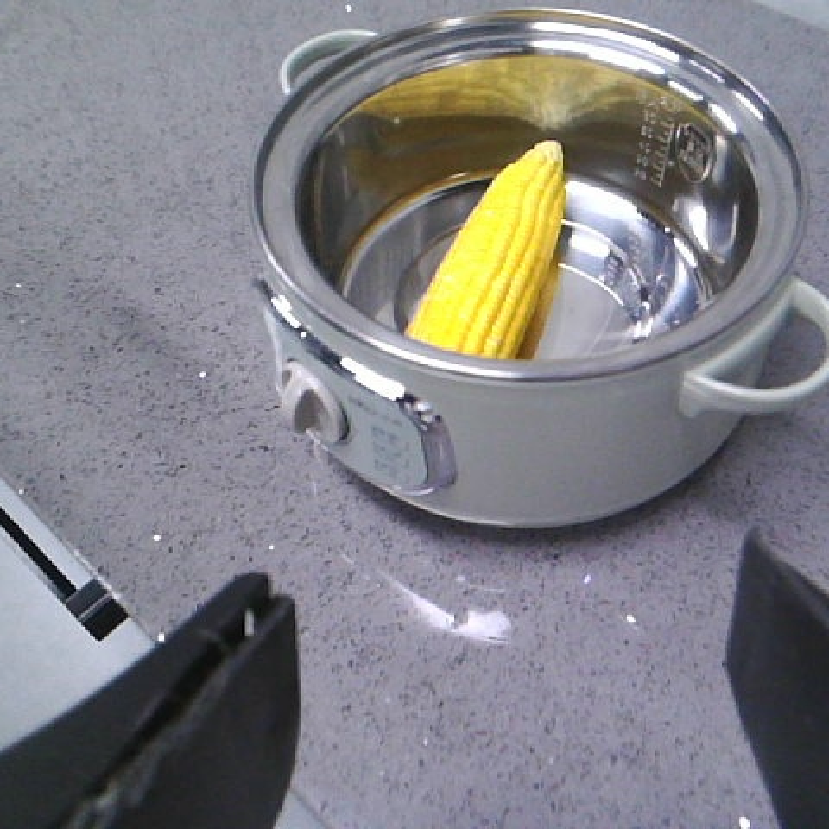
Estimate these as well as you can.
1. What move in the plane normal to the approach direction makes the tool tip face the pot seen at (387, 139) head-on?
A) left 5.9 centimetres; up 4.0 centimetres
B) left 5.9 centimetres; down 4.0 centimetres
C) right 5.9 centimetres; down 4.0 centimetres
D) right 5.9 centimetres; up 4.0 centimetres
A)
2. Is the yellow corn seen at (480, 301) at a distance of less than 40 centimetres from the tips of the gripper fingers?
A) No
B) Yes
B)
3. Please estimate how far the pot lies ahead of the gripper tips along its pointing axis.
A) 35.4 centimetres
B) 10.3 centimetres
C) 5.6 centimetres
D) 19.1 centimetres
A)
